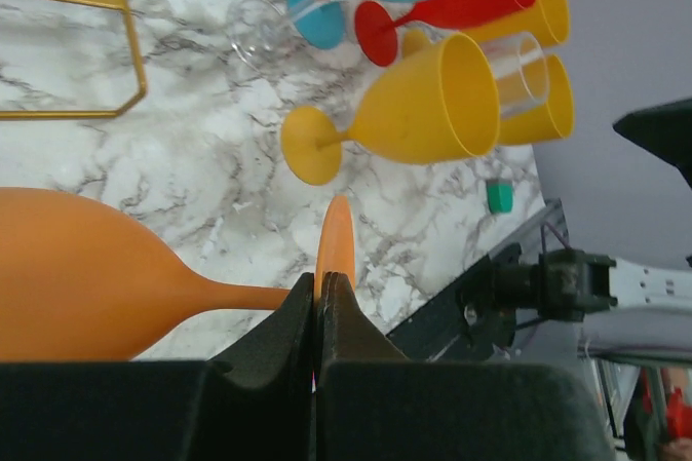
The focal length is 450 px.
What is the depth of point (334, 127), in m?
0.440
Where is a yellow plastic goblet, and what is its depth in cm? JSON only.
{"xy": [427, 112], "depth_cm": 28.5}
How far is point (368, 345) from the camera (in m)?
0.084
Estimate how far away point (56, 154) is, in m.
0.270
